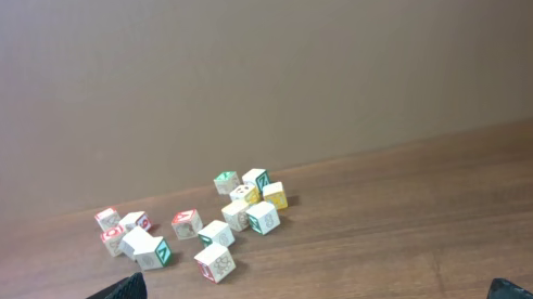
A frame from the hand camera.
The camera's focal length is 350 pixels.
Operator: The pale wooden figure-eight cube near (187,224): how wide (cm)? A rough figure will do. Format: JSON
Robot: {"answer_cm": 4}
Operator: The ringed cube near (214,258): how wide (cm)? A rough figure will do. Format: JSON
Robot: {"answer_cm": 4}
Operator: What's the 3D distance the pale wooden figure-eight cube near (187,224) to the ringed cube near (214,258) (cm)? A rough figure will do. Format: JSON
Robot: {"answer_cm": 12}
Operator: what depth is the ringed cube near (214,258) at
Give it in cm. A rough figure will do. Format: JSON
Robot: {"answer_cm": 40}
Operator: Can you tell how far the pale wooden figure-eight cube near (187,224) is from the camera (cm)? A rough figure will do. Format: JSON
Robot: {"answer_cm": 50}
